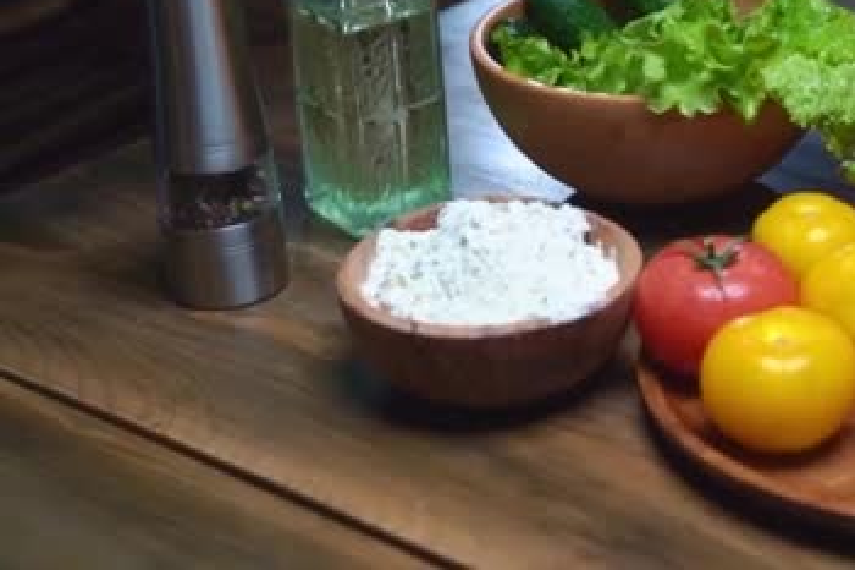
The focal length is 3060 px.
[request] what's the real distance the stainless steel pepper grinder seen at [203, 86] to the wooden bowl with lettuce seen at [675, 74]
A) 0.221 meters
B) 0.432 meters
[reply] A
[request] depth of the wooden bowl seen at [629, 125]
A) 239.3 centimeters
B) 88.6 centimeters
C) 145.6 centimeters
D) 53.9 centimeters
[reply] C
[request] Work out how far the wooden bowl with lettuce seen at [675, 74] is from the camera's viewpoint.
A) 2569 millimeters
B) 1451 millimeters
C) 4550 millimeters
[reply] B
